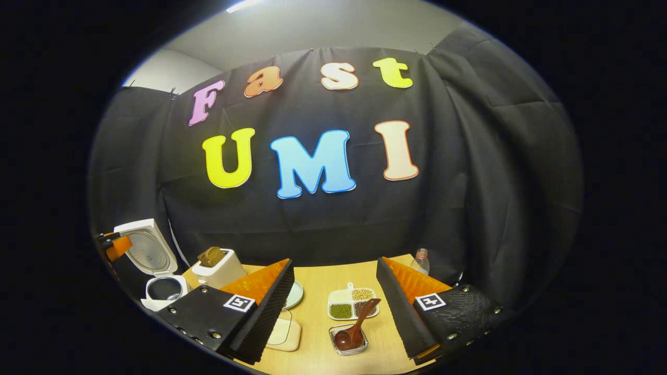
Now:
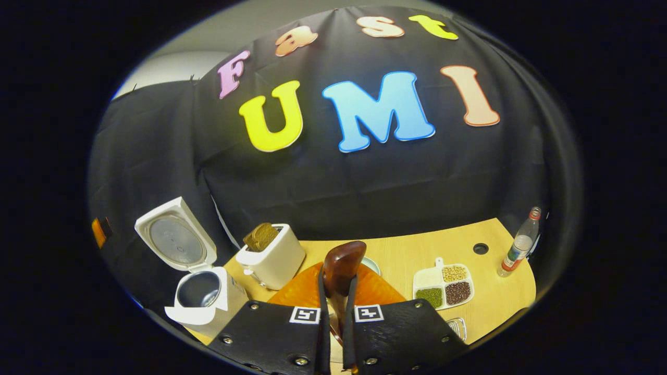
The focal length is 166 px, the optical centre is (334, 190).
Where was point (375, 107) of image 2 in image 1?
[309, 163]
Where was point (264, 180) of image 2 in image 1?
[215, 211]
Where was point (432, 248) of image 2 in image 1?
[348, 276]
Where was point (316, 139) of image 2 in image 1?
[261, 183]
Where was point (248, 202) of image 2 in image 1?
[200, 227]
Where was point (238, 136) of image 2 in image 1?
[198, 168]
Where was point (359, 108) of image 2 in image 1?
[296, 162]
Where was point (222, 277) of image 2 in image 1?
[182, 283]
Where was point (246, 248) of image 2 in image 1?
[199, 263]
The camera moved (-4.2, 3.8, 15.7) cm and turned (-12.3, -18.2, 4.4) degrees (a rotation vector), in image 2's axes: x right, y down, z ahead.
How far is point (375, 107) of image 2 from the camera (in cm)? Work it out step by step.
Match in image 1: (309, 163)
Lens distortion: too large to triangulate
Depth by eye ≈ 47.3 cm
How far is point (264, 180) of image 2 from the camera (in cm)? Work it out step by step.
Match in image 1: (215, 211)
Lens distortion: too large to triangulate
Depth by eye ≈ 66.0 cm
